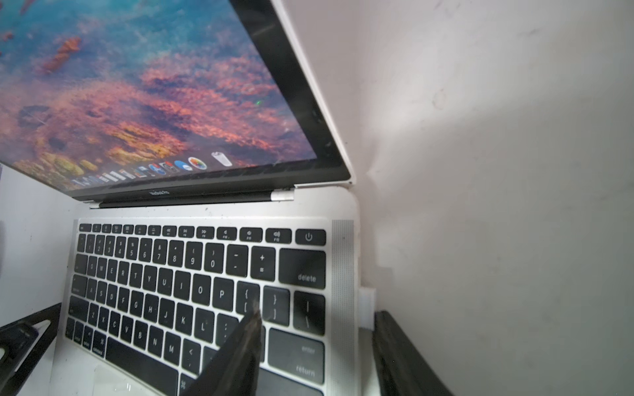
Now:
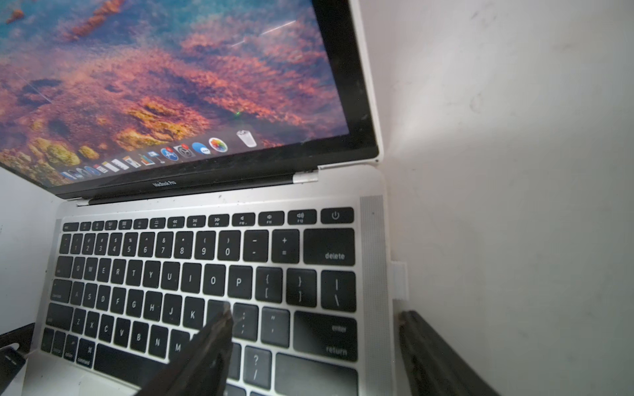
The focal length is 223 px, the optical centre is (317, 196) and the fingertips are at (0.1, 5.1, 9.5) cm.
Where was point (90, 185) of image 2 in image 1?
[99, 190]
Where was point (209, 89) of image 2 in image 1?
[176, 116]
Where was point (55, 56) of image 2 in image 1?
[37, 87]
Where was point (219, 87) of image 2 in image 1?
[185, 115]
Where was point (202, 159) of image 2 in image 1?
[186, 174]
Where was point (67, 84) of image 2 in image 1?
[54, 110]
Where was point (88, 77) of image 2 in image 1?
[69, 104]
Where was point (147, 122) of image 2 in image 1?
[130, 143]
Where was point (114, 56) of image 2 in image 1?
[85, 87]
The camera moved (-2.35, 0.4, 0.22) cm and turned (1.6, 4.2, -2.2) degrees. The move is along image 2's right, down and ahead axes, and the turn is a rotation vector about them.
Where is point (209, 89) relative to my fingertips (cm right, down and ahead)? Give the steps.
Match in image 1: (176, 116)
Lens distortion: small
Corrected for the turn = (176, 116) rotated by (-1.6, -4.2, 2.2) degrees = (157, 113)
Shift in x = 157 − 209 = -52 px
Pixels from centre = 157 − 317 = -160 px
Depth = (focal length × move right − pixels from centre × move ahead) / shift = (223 × (-2.35) − (-160) × 0.22) / (-52) = (-524.05 − (-35.2)) / (-52) = -488.85 / (-52) = 9.4 cm
Right of the camera ≈ -4.6 cm
Down from the camera ≈ -4.2 cm
From the fingertips = (right, down, depth) − fingertips = (-4.6, -4.2, 9.4) − (0.1, 5.1, 9.5) = (-4.7, -9.3, -0.1) cm
Between the fingers? no
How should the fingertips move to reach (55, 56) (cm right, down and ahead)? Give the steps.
Match in image 1: (37, 87)
Lens distortion: small
Corrected for the turn = (37, 87) rotated by (-1.6, -4.2, 2.2) degrees = (0, 72)
Shift in x = 0 − 55 = -55 px
Pixels from centre = 0 − 317 = -317 px
Depth = (focal length × move right − pixels from centre × move ahead) / shift = (223 × (-2.35) − (-317) × 0.22) / (-55) = (-524.05 − (-69.74)) / (-55) = -454.31 / (-55) = 8.3 cm
Right of the camera ≈ -9.8 cm
Down from the camera ≈ -4.8 cm
From the fingertips = (right, down, depth) − fingertips = (-9.8, -4.8, 8.3) − (0.1, 5.1, 9.5) = (-9.9, -9.9, -1.2) cm
Between the fingers? no
